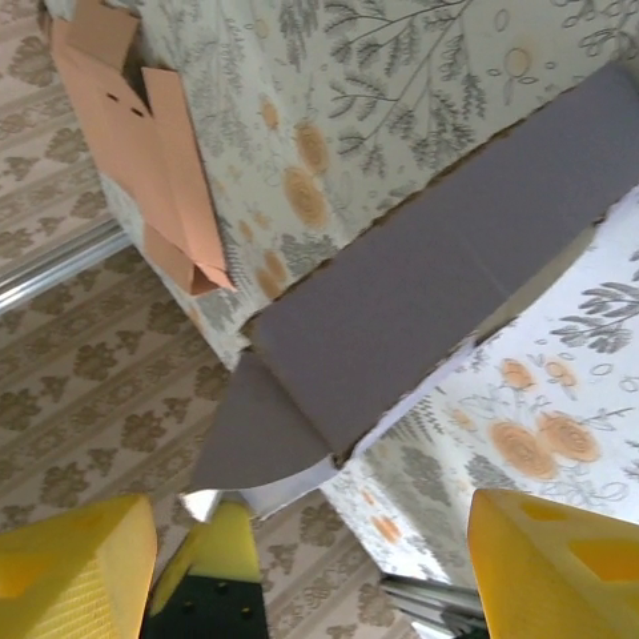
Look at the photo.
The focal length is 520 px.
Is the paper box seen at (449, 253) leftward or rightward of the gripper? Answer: Right, as far as I can tell.
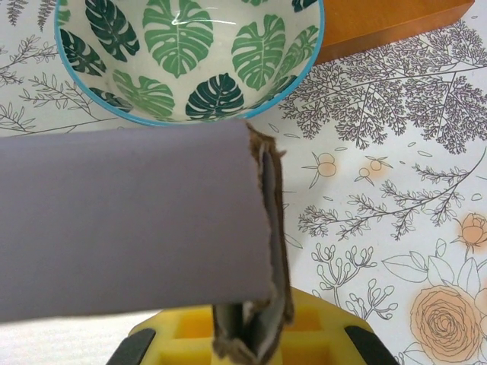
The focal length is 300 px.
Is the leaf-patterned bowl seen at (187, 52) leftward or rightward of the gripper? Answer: Left, as far as I can tell.
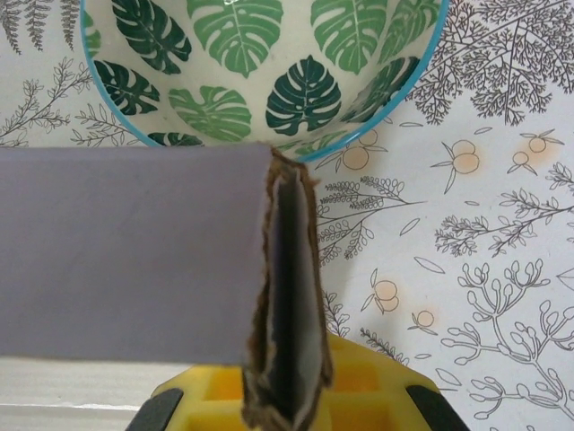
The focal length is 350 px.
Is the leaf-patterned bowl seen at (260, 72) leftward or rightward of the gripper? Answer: Left, as far as I can tell.
